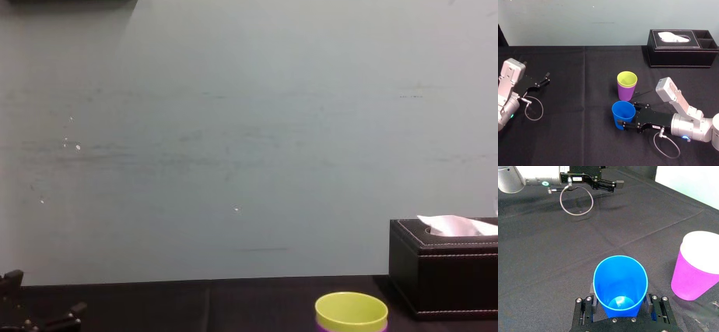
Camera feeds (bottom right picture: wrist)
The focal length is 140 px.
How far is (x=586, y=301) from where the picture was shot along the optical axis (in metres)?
0.15

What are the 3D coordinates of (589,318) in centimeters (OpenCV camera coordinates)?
(-1.8, 6.8, 14.0)

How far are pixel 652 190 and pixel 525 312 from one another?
529mm

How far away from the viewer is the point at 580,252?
0.30 m

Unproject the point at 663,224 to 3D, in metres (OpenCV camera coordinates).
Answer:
(0.141, -0.063, 0.367)

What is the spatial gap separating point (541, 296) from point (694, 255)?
23.0 centimetres

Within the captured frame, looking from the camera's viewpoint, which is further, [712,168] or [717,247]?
[712,168]

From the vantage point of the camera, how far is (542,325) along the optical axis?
0.20 m

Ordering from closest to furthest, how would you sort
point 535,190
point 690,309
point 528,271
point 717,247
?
1. point 717,247
2. point 690,309
3. point 528,271
4. point 535,190

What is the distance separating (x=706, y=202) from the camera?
0.69 meters

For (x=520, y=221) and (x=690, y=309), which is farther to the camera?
(x=520, y=221)

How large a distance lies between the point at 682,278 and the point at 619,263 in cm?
9.1

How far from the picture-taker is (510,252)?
30.5 cm

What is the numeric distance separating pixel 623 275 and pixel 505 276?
0.22m

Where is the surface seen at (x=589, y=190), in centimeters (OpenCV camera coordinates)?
(-7.1, -21.8, 53.6)

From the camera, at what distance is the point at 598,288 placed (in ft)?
0.57

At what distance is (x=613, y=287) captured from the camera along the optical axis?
0.658ft

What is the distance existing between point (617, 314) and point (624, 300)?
0.204 feet

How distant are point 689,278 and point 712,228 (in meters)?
0.25

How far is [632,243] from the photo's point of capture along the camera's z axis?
1.043 feet

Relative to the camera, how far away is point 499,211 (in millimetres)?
432

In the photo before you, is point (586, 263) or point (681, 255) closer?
point (681, 255)

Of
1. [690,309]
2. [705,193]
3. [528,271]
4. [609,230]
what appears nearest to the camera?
[690,309]
